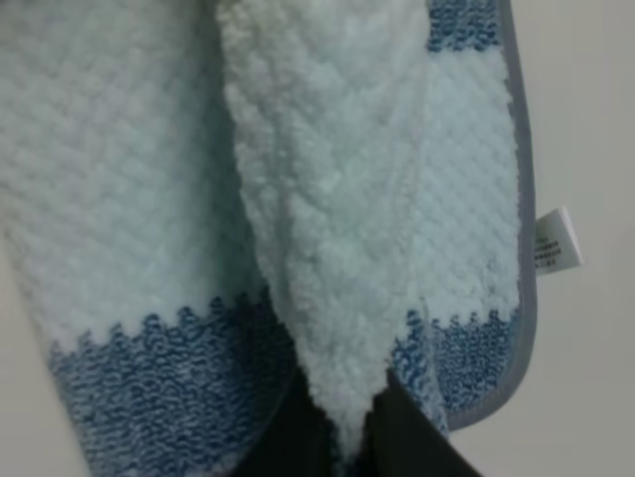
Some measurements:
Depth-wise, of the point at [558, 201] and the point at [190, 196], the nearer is the point at [190, 196].
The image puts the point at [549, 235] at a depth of 0.20m.
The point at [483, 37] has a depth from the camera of 0.19m.
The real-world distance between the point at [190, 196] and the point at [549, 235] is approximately 0.12m.
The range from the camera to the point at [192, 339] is 0.17m.
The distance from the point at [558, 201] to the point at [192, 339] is 0.14m.
